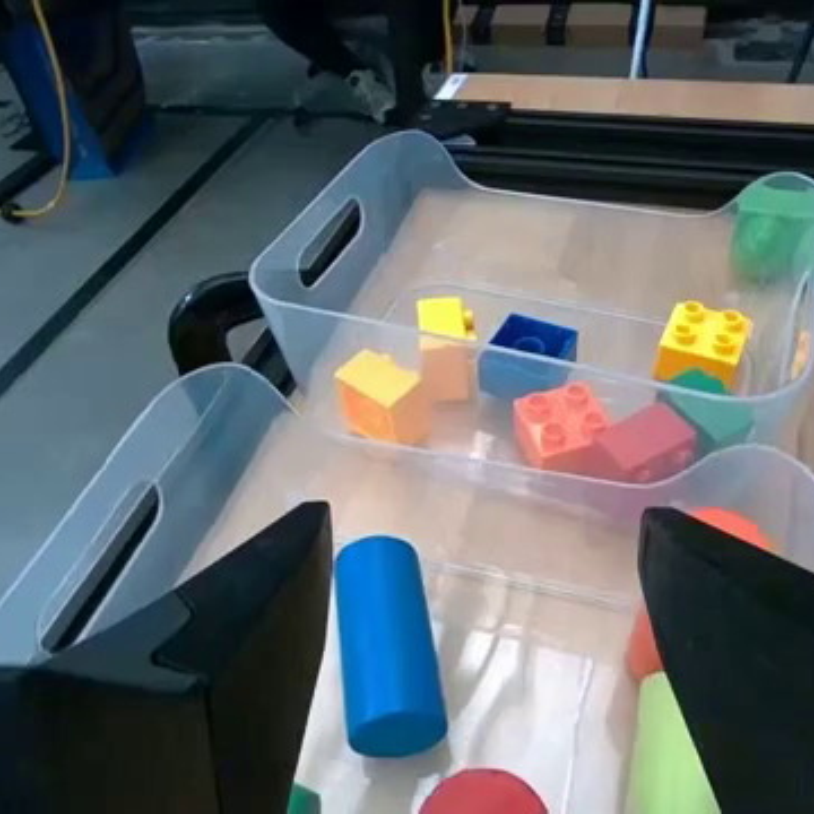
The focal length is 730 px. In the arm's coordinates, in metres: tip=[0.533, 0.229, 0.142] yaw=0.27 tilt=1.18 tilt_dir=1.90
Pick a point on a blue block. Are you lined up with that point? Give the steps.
Blue block: at (383, 620)
Going straight down, the gripper lands at: (494, 770)
Error right in the picture ~ -0.031 m
Error up in the picture ~ 0.054 m
Picture right, in the arm's axes = (cos(yaw), sin(yaw)) = (cos(0.27), sin(0.27)) = (0.964, 0.267)
Picture up, in the arm's axes = (-sin(yaw), cos(yaw)) = (-0.267, 0.964)
Move = error right * picture right + error up * picture up = -0.031 * (0.964, 0.267) + 0.054 * (-0.267, 0.964) = (-0.044, 0.044) m
Goal = tip + move = (0.533, 0.229) + (-0.044, 0.044) = (0.489, 0.273) m
Distance to move = sqrt((-0.044)**2 + 0.044**2) = 0.062 m
Lined up (within 0.02 m)? 0.062 >= 0.02, so no
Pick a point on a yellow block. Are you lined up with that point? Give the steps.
Yellow block: at (704, 338)
Going straight down, the gripper lands at: (494, 770)
Error right in the picture ~ 0.103 m
Error up in the picture ~ 0.183 m
Picture right, in the arm's axes = (cos(yaw), sin(yaw)) = (cos(0.27), sin(0.27)) = (0.964, 0.267)
Picture up, in the arm's axes = (-sin(yaw), cos(yaw)) = (-0.267, 0.964)
Move = error right * picture right + error up * picture up = 0.103 * (0.964, 0.267) + 0.183 * (-0.267, 0.964) = (0.050, 0.204) m
Goal = tip + move = (0.533, 0.229) + (0.050, 0.204) = (0.583, 0.433) m
Distance to move = sqrt(0.050**2 + 0.204**2) = 0.210 m
Lined up (within 0.02 m)? 0.210 >= 0.02, so no
